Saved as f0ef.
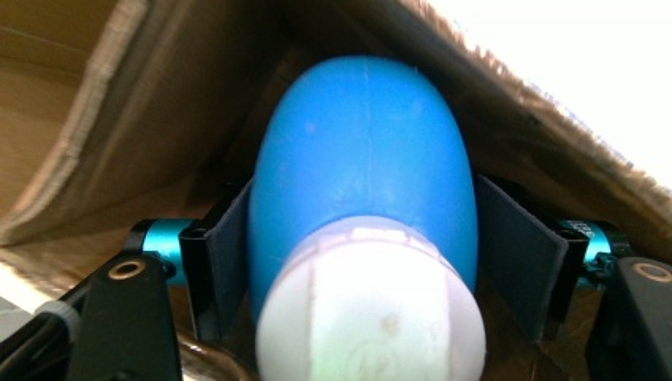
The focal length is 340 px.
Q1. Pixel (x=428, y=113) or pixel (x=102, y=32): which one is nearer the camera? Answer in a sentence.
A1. It looks like pixel (x=428, y=113) is nearer.

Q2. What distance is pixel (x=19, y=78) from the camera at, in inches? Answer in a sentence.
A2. The depth is 5.7 in.

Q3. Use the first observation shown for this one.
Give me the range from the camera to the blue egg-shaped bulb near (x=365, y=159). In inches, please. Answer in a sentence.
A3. The camera is 3.0 in from the blue egg-shaped bulb near (x=365, y=159).

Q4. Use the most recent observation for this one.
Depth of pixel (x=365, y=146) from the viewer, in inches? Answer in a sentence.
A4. It's 3.0 in away.

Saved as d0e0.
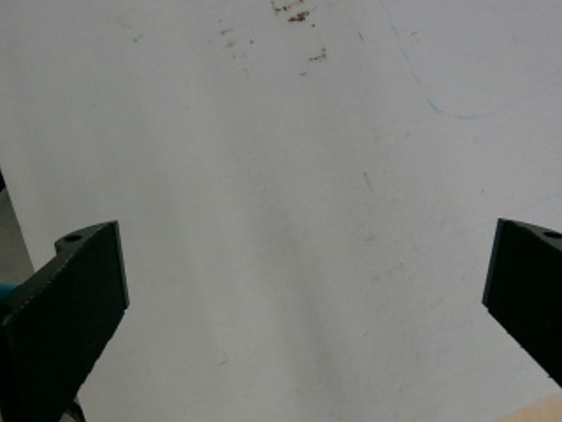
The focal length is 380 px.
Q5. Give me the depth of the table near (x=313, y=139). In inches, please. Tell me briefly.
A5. 10.6 in, roughly.

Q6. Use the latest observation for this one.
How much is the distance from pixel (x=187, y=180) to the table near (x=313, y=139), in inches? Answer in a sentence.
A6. The distance is about 3.7 in.

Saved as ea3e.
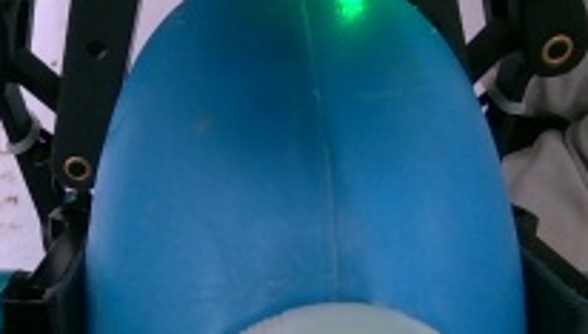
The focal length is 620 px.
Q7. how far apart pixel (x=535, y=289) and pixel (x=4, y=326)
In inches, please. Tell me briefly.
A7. Somewhere around 2.9 in.

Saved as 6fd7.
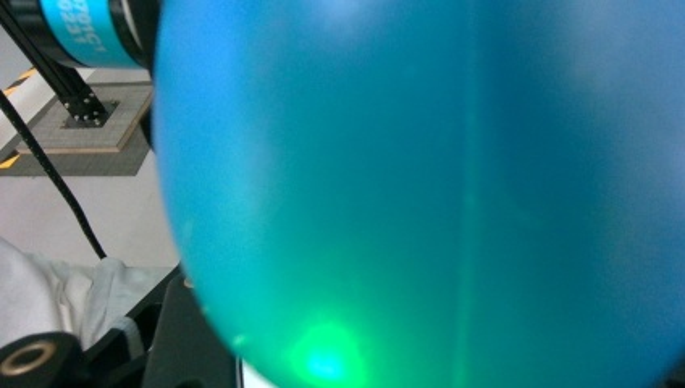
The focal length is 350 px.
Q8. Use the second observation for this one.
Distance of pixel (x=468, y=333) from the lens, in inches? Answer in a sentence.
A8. The camera is 10.4 in from pixel (x=468, y=333).

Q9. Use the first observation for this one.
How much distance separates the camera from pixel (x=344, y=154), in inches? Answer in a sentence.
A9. I'd say 3.0 in.

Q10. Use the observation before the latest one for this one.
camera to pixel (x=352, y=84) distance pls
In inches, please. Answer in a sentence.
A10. I'd say 3.2 in.

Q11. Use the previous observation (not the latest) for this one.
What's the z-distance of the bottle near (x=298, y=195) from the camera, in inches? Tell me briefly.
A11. Estimated at 2.9 in.

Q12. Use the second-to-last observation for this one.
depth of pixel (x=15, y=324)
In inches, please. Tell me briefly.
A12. Around 2.9 in.

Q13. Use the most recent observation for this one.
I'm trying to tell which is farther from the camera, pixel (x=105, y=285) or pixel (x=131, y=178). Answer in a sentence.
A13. Pixel (x=131, y=178) sits farther back.

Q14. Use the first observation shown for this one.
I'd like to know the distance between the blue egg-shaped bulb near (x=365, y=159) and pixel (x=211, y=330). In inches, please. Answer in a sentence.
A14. It's about 2.0 in.

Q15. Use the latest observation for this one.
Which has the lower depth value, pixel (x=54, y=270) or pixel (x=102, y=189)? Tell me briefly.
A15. Should be pixel (x=54, y=270).

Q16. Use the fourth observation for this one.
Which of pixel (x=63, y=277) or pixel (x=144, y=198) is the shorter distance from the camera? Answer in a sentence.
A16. Pixel (x=63, y=277) is in front.

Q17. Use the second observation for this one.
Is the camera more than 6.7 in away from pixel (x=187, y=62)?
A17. Yes

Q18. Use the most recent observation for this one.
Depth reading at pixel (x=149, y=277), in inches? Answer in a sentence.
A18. The depth is 15.5 in.

